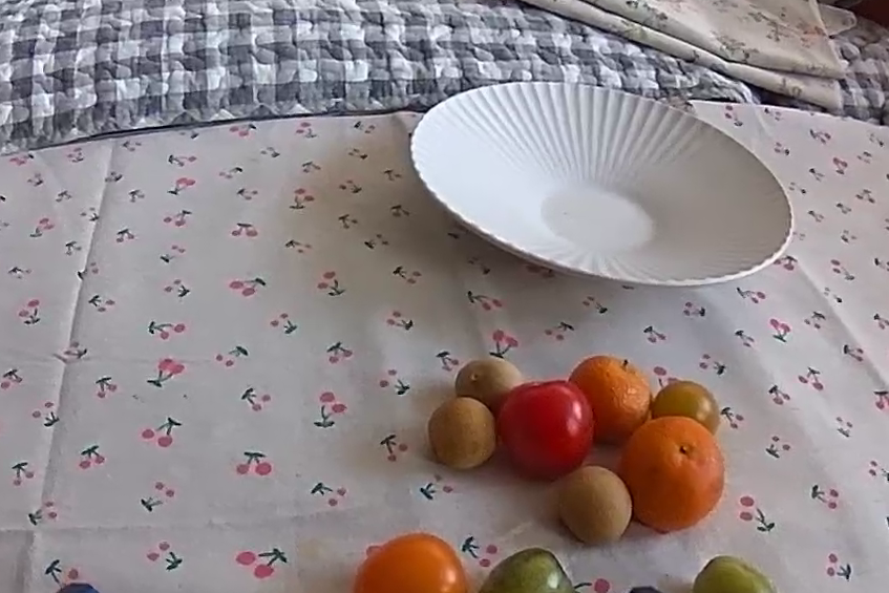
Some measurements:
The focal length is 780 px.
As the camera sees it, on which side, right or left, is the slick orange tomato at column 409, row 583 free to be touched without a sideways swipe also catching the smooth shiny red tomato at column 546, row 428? Left.
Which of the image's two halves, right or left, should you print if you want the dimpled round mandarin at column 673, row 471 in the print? Right.
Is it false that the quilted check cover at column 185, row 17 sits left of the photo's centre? No.
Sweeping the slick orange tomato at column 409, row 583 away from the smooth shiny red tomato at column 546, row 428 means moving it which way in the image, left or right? Left.
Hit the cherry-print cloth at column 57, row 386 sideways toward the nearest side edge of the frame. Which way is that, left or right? Left.
